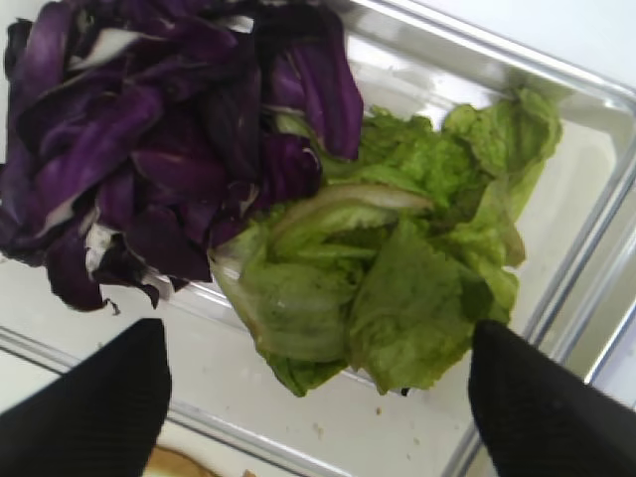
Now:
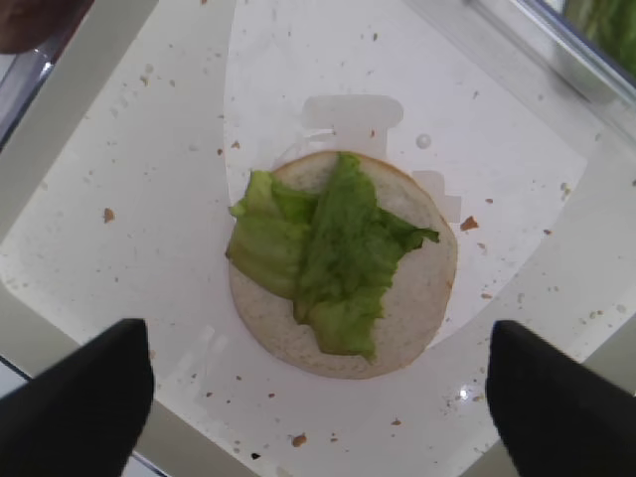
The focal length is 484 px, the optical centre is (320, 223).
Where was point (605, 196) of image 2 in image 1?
[354, 427]
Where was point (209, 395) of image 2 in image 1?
out of view
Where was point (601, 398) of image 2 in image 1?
on the gripper
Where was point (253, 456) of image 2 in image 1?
out of view
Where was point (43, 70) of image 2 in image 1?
out of view
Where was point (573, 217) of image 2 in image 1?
[334, 449]
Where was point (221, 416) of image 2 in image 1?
out of view
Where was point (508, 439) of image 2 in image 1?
on the gripper
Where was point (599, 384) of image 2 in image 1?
on the gripper
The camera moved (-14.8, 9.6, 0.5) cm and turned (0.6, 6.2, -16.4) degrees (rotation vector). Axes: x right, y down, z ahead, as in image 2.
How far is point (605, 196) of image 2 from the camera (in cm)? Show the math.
Same point in image 1: (354, 427)
Lens distortion: small
Without the rotation = (354, 427) rotated by (-0.6, -6.2, 16.4) degrees = (242, 428)
Disparity in x = 242 - 605 = -363 px
Pixels from centre = 242 - 320 = -78 px
Depth = (focal length · move right - pixels from centre · move ahead) / disparity = (484 · (-14.8) - (-78) · 0.5) / (-363) = (-7163.2 - (-39)) / (-363) = -7124.2 / (-363) = 19.6 cm
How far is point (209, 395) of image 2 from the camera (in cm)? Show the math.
Same point in image 1: out of view, so can't triangulate
Depth by eye ≈ 23.1 cm
